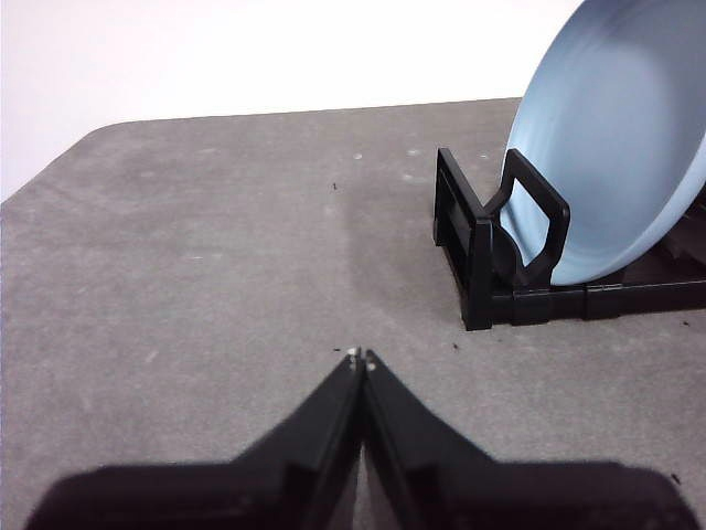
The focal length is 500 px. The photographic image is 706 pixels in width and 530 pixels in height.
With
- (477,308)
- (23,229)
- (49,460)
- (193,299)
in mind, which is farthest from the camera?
(23,229)

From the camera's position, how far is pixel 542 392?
0.893ft

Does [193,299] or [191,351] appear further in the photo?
[193,299]

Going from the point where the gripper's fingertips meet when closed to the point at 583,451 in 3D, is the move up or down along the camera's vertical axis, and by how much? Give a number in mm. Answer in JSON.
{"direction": "down", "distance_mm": 62}

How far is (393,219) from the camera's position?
44.9 cm

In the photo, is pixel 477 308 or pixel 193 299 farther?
pixel 193 299

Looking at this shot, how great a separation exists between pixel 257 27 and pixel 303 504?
0.736 m

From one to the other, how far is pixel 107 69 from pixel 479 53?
528mm

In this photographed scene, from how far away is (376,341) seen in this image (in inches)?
12.31

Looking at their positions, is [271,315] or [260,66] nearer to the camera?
[271,315]

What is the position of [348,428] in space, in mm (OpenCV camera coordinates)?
(-3, 32, 98)

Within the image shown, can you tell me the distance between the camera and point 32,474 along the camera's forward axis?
0.800 ft

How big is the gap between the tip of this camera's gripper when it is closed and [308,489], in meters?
0.066

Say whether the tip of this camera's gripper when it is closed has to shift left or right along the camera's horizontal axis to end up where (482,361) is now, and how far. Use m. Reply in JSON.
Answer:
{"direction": "right", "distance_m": 0.071}

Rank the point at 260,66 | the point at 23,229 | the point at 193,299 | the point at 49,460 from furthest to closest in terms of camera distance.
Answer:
the point at 260,66 > the point at 23,229 > the point at 193,299 > the point at 49,460

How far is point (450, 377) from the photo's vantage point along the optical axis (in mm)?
285

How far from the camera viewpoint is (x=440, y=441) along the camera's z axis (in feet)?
0.275

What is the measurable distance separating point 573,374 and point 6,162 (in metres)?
0.827

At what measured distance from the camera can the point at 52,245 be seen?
1.426ft

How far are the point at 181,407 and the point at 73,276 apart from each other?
0.185 metres

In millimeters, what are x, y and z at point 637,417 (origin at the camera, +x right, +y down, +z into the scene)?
(140, 77, 255)

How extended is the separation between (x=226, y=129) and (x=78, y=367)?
0.455 meters

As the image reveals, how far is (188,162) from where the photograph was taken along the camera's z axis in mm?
590

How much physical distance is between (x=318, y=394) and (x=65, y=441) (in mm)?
223

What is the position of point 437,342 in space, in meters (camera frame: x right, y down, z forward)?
(0.047, 0.048, 0.310)

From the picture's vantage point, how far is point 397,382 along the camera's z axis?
0.107 meters

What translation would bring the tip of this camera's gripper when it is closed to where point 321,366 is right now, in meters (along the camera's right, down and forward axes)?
(-0.023, 0.032, 0.164)
